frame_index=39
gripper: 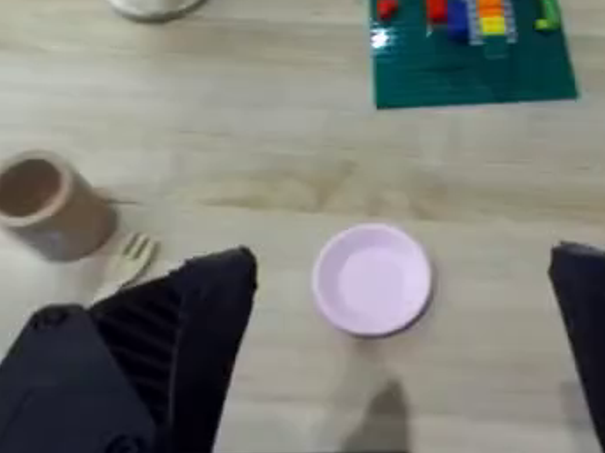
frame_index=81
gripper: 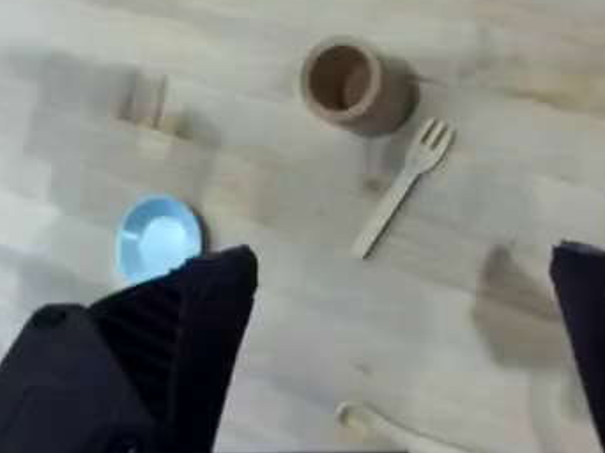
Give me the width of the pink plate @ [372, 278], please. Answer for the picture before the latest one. 8.2 centimetres.
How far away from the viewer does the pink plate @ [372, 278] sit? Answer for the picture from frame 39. 43.9 centimetres.
